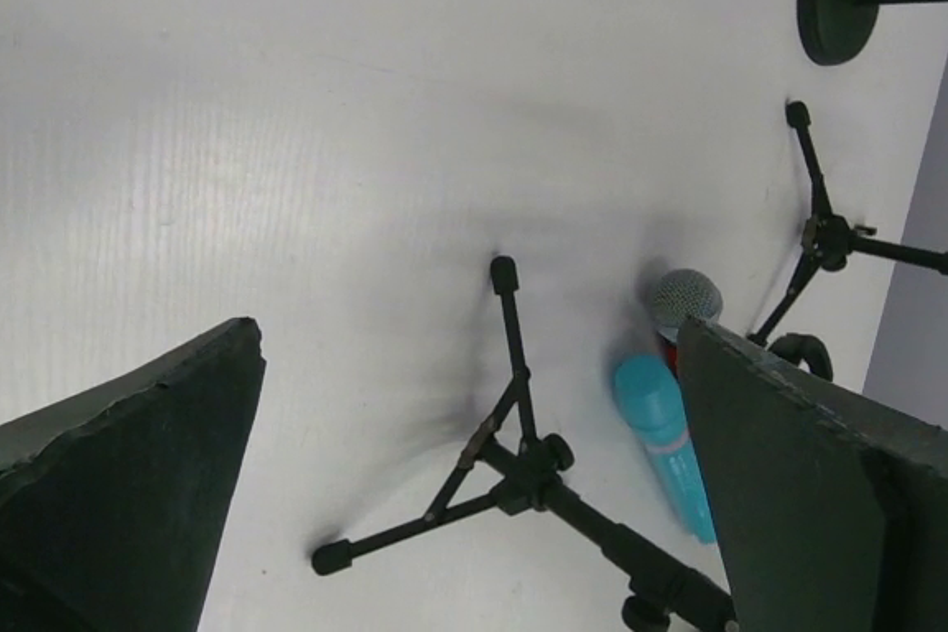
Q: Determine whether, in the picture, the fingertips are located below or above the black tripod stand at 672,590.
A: Above
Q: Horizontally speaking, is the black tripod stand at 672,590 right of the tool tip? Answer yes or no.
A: Yes
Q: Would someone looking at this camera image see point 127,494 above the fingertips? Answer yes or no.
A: No
